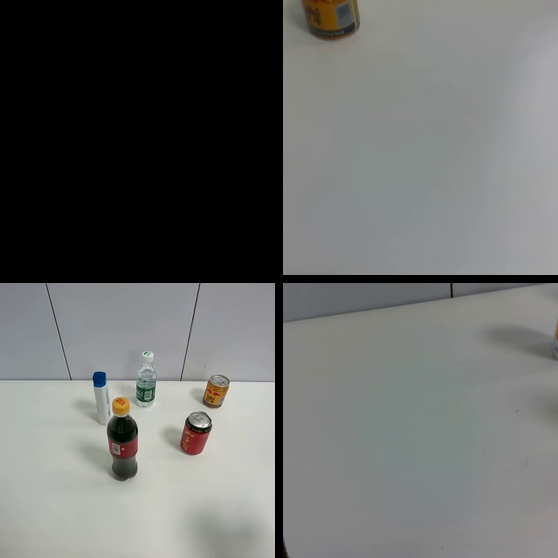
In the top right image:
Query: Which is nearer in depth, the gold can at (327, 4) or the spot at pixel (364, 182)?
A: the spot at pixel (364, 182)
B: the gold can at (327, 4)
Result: A
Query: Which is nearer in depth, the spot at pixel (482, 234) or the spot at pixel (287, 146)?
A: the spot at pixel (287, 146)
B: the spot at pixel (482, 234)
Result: B
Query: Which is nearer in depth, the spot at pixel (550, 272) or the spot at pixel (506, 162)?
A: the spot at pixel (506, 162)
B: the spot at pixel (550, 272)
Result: B
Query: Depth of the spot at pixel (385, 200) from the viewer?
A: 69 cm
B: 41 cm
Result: B
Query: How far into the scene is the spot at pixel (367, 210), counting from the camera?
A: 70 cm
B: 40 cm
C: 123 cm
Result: B
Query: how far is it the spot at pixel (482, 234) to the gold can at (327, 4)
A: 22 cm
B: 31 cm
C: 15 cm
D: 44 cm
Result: B
